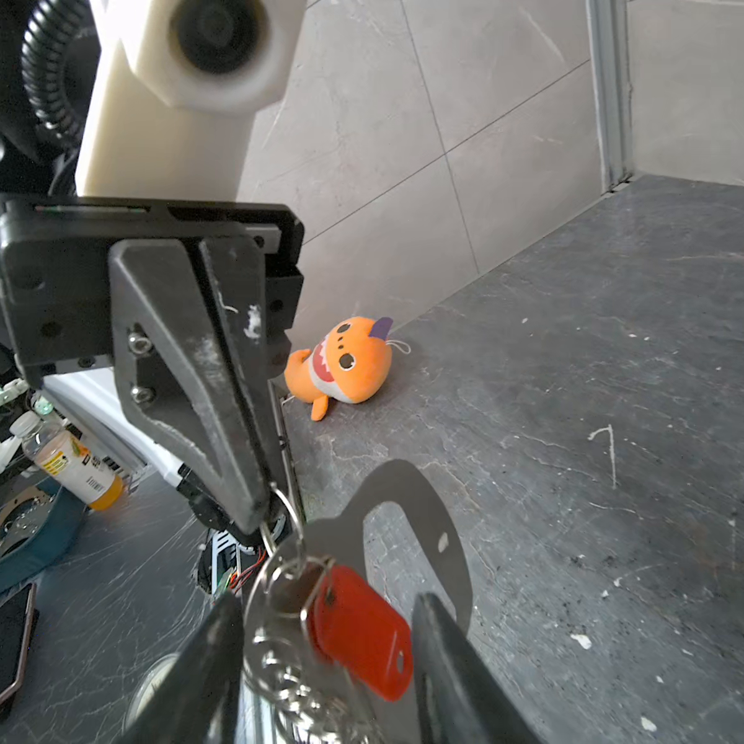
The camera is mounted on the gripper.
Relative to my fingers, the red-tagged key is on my right.
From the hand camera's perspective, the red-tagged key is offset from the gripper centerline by 20 mm down.
